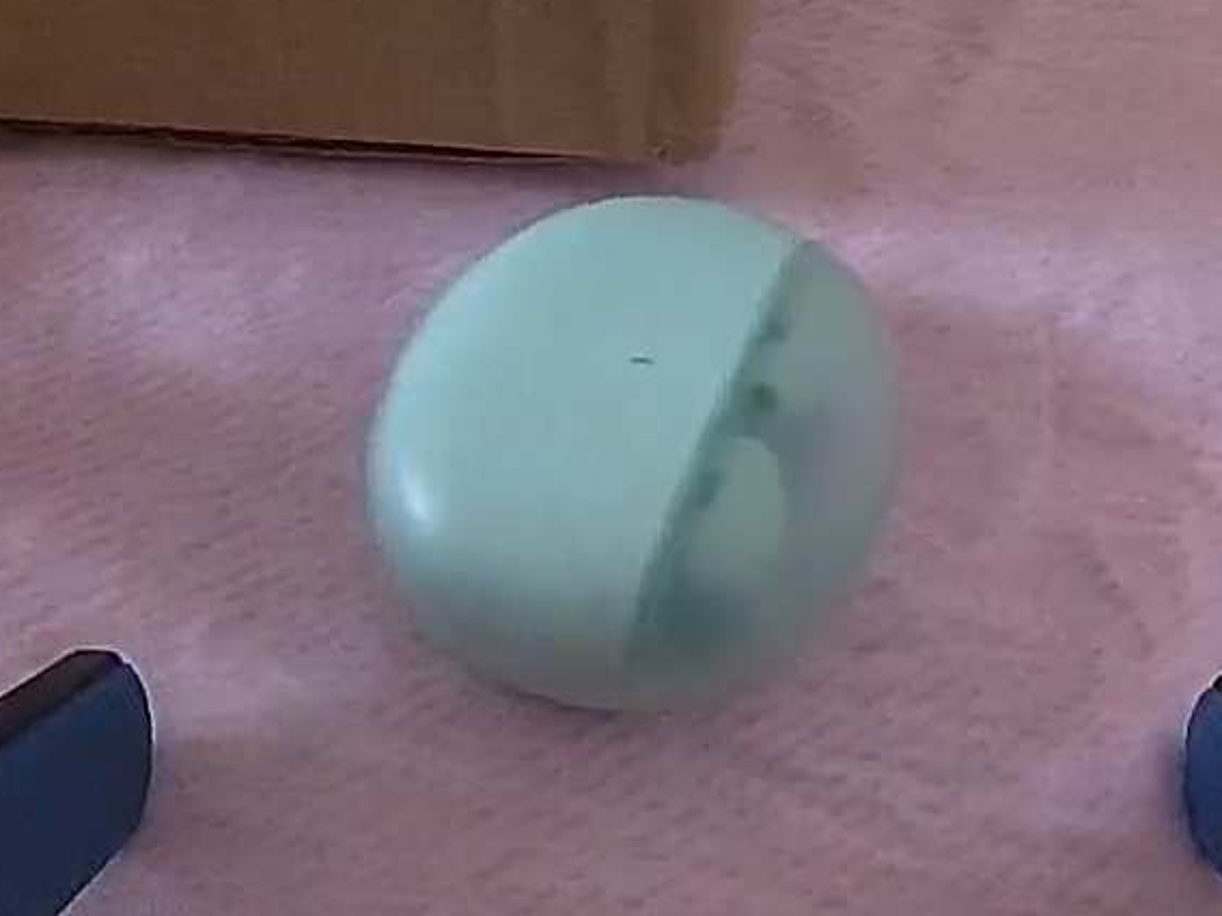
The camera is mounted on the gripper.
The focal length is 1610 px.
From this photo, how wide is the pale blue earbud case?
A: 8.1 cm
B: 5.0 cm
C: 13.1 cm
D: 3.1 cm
B
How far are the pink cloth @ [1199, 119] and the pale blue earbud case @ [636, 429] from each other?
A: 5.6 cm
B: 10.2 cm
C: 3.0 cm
B
